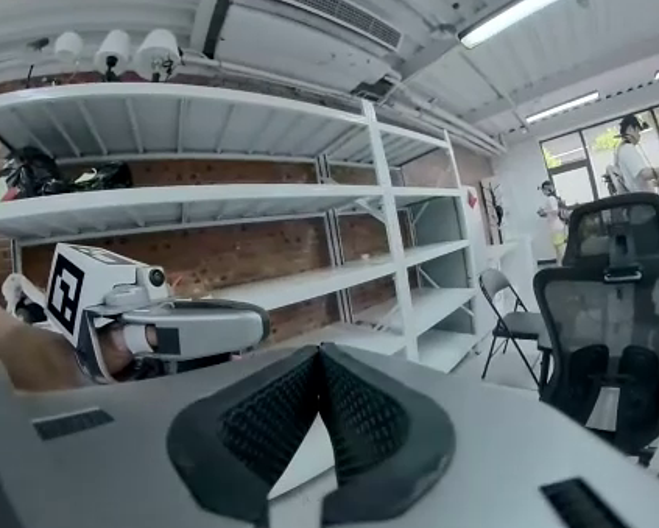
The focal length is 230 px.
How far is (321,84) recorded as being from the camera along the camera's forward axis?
1620mm

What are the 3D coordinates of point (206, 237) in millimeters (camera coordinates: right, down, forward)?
(-715, -140, 1261)

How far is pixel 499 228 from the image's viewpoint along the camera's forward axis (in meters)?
3.32

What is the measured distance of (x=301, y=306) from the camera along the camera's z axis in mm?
1624

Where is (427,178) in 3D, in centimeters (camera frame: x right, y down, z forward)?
(118.7, -99.8, 257.3)

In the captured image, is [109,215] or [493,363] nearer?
[109,215]

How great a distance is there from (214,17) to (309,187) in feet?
4.40

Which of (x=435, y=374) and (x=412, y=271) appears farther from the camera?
(x=412, y=271)

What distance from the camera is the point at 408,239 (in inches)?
87.54

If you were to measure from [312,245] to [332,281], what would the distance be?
725 millimetres

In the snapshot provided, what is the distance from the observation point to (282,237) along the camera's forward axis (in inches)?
60.89

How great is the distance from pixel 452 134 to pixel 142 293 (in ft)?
12.49

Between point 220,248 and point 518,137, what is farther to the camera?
point 518,137

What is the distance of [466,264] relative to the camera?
6.235 ft

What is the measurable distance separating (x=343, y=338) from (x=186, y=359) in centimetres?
134.9

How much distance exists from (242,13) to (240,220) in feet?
4.04

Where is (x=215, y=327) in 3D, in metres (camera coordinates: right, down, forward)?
(-0.077, 0.045, 0.152)

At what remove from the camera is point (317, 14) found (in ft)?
3.19

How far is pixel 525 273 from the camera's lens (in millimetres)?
3217

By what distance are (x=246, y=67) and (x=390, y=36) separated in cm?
108.0

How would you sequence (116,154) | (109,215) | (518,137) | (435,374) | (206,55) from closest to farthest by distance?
1. (435,374)
2. (109,215)
3. (116,154)
4. (206,55)
5. (518,137)

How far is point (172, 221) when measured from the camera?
110.3cm

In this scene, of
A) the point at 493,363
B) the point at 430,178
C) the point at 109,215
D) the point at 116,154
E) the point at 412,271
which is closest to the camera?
the point at 109,215
